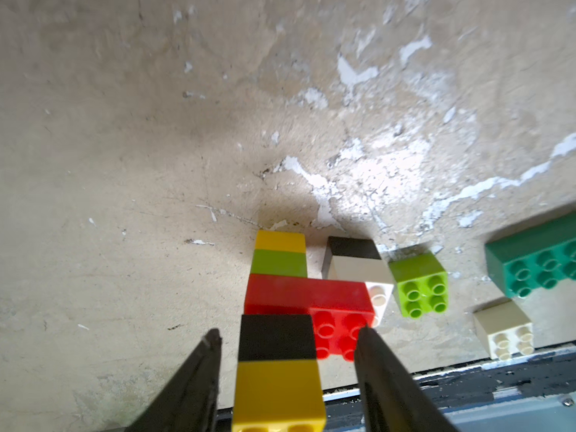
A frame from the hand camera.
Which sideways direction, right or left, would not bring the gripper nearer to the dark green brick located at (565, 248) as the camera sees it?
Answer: left
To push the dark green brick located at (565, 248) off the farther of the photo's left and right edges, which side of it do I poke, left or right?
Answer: right
